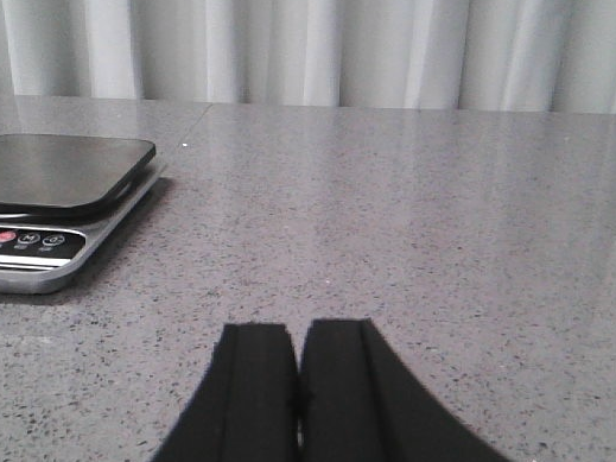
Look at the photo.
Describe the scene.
A speckled grey surface fills most of the view, with a pale, vertically ridged backdrop behind it. A flat device with a dark top and a silvery base with buttons is partly visible at the left edge. Two dark gripper fingers reach in from the bottom, with nothing visible between them.
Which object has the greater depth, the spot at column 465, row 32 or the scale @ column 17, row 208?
The spot at column 465, row 32.
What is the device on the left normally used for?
It looks like a digital scale, which is normally used for weighing things.
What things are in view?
A dark-topped device with buttons, a speckled grey surface, a pale ridged backdrop and two dark gripper fingers are in view.
